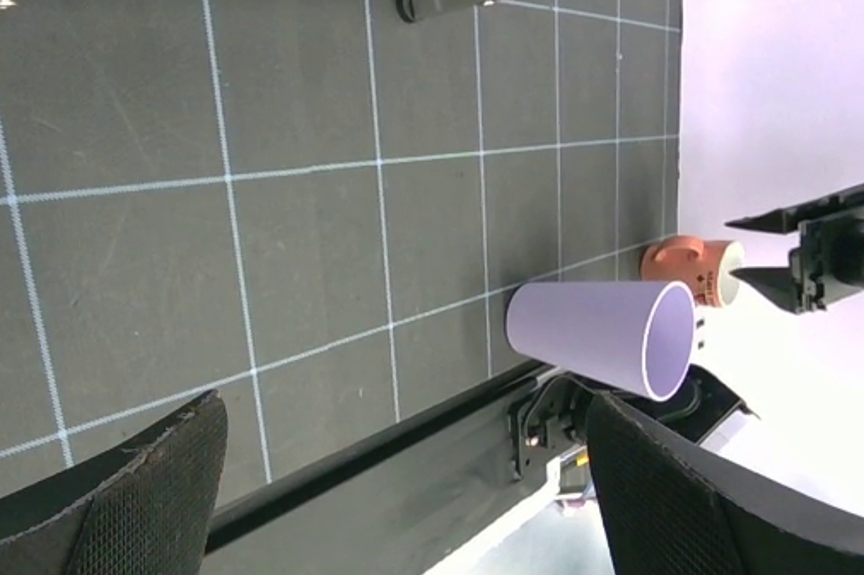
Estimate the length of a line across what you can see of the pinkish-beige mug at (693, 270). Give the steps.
Actual span ≈ 8.7 cm
Endpoints: (643, 264), (731, 275)
Span in the image = sqrt((731 - 643)^2 + (275 - 264)^2) = 89 px
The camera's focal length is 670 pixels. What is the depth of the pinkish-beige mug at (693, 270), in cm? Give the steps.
Distance from the camera = focal length * actual span / span in the image = 670 * 8.7 / 89 = 65.5 cm
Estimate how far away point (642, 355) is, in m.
0.451
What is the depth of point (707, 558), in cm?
8.3
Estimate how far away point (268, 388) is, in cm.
39.0
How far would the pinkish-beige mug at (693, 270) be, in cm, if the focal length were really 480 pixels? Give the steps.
Distance from the camera = focal length * actual span / span in the image = 480 * 8.7 / 89 = 46.9 cm
